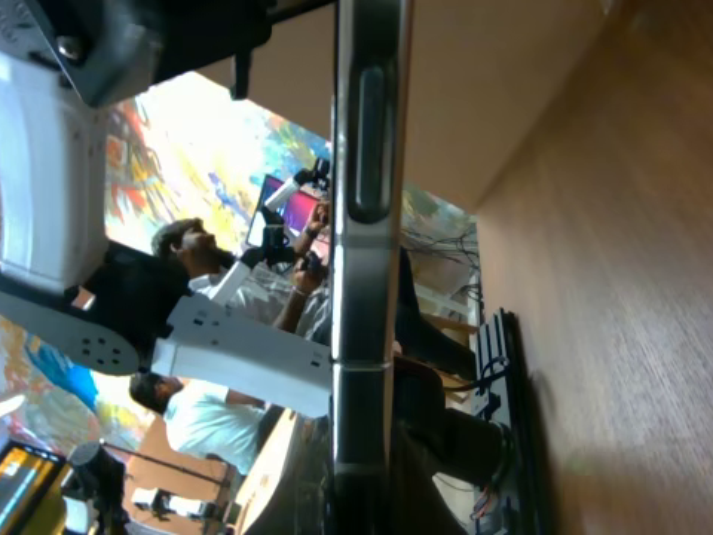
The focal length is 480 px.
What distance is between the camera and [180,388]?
2531 millimetres

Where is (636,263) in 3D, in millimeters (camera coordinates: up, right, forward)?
(3, 260, 438)

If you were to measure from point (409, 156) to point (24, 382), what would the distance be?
4.02 meters

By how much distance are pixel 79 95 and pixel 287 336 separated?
24.5 cm

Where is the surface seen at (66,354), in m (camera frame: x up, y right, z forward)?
(-0.071, -0.236, 0.395)

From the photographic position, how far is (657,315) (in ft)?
1.28

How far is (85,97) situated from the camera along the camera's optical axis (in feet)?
0.88

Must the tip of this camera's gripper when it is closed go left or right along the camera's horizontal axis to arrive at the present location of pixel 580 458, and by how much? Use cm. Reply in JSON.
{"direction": "right", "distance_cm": 19.0}

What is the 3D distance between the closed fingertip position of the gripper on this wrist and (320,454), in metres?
0.02

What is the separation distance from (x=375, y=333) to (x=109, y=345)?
376 mm

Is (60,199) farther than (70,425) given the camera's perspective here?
No

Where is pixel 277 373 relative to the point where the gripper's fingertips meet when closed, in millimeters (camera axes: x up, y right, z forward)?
(-55, -68, 311)

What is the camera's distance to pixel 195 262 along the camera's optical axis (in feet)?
6.54

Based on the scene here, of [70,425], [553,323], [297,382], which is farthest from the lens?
[70,425]

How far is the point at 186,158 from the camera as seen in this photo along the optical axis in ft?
8.89

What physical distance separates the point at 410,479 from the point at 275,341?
366 mm

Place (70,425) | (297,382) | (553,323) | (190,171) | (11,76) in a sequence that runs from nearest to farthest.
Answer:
(11,76), (297,382), (553,323), (190,171), (70,425)

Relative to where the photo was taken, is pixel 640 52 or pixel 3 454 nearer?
pixel 640 52

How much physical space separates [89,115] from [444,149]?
0.65 m

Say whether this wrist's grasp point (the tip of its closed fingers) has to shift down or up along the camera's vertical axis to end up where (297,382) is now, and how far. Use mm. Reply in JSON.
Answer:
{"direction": "down", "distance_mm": 62}

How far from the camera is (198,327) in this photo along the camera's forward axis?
1.338 ft

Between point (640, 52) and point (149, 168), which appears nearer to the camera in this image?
point (640, 52)

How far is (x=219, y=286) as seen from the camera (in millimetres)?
1945

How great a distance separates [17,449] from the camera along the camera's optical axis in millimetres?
4126

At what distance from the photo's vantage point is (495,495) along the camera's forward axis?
0.45 meters

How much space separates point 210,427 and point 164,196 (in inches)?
54.30

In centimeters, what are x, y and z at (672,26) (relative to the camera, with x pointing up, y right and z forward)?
(28.0, 36.6, 54.2)
